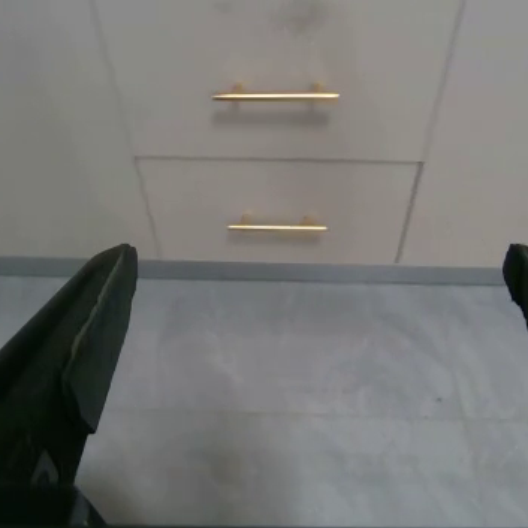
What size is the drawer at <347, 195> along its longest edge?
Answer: Approx. 0.404 meters
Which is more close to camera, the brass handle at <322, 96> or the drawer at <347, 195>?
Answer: The brass handle
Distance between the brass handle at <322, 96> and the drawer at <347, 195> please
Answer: Approx. 0.182 meters
